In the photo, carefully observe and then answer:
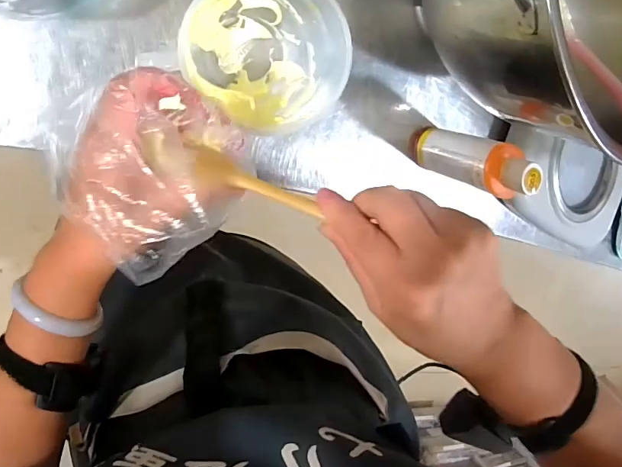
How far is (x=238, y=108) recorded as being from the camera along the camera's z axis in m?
0.35

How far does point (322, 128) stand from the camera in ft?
1.39

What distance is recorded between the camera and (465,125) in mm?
480

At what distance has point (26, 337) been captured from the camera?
257 millimetres

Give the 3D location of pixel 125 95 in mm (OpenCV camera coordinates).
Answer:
(-92, -72, 219)

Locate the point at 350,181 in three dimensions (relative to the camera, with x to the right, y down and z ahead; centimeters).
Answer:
(3.8, -4.9, 44.4)

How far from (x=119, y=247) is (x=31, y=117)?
181 mm

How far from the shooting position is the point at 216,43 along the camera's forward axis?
360mm

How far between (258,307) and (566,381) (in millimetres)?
266

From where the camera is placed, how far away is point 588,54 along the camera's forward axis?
32.7 cm

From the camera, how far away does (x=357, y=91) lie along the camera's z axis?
0.42 metres

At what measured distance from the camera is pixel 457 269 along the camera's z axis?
219 mm

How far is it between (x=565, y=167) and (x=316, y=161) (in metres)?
0.32

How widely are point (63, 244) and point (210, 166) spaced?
0.10 meters

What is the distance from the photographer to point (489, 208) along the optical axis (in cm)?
52.9

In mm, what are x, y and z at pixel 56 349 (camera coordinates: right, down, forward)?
(-162, 74, 262)
